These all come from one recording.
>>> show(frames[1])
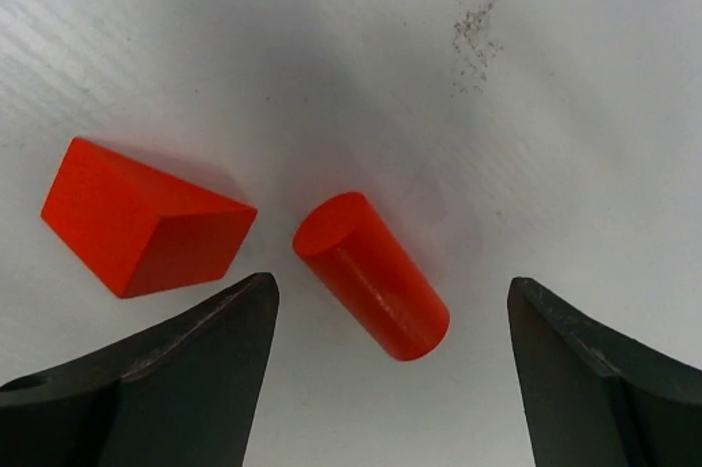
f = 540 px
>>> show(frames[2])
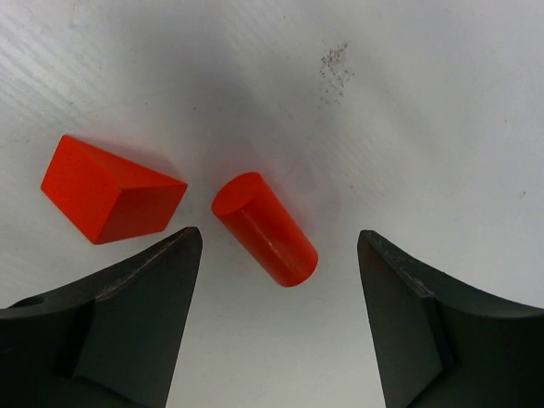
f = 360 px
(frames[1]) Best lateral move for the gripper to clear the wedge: right.
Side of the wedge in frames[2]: left.
